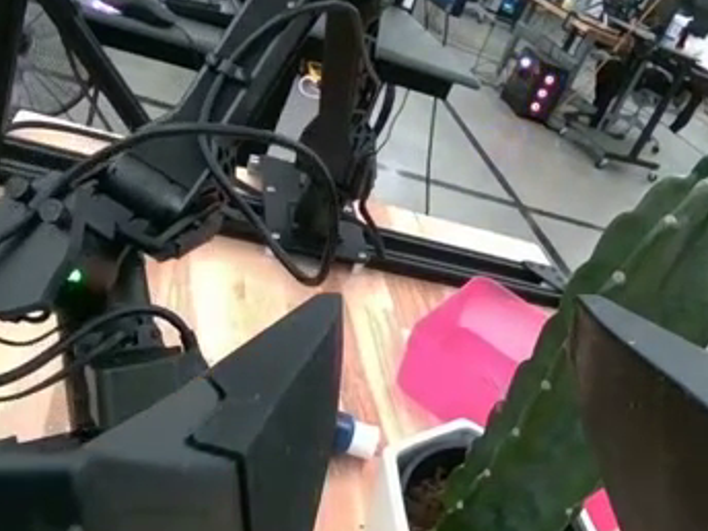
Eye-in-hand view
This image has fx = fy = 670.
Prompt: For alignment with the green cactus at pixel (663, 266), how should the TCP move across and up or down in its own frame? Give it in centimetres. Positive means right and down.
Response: (11, 7)

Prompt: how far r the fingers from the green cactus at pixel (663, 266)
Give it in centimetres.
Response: 21

